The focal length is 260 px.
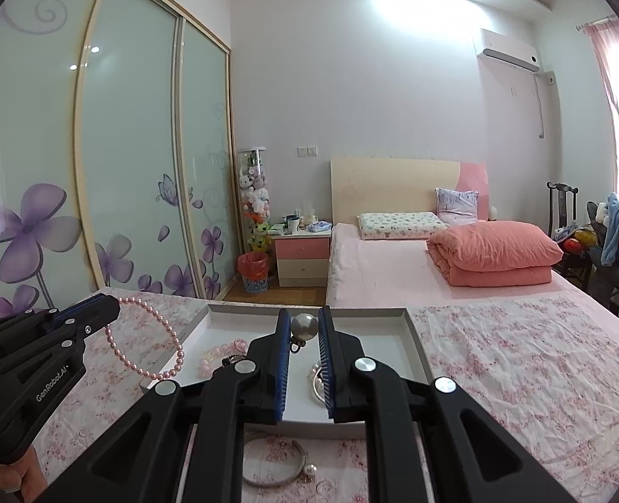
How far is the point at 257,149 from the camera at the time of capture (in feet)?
6.759

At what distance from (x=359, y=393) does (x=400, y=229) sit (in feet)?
6.012

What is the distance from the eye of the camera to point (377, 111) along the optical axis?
2.008m

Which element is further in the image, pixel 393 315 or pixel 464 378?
pixel 393 315

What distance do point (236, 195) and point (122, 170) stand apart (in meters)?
1.357

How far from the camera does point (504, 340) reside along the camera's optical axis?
1.001ft

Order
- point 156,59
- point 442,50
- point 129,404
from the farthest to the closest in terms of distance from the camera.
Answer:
point 442,50, point 156,59, point 129,404

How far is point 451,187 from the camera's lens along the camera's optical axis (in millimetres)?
2042

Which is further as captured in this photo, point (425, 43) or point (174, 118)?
point (425, 43)

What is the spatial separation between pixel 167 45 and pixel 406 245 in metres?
2.087

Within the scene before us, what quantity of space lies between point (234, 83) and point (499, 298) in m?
2.644

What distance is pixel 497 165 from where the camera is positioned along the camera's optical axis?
6.491 ft

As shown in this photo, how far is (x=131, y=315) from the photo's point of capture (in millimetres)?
436

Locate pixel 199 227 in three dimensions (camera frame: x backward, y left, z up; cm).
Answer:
(-173.8, 77.7, 17.1)

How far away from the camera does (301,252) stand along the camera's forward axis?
2085mm

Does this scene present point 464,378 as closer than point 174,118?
Yes

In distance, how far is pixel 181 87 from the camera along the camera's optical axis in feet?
4.254

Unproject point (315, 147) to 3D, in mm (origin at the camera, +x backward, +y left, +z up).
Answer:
(-2174, -58, 915)

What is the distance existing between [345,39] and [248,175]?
1595 millimetres

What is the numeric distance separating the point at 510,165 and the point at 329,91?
1.933m

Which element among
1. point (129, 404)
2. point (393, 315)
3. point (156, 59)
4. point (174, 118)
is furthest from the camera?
point (174, 118)

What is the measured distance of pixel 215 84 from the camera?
5.830 ft

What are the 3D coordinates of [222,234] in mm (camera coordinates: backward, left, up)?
(-2092, 721, 141)
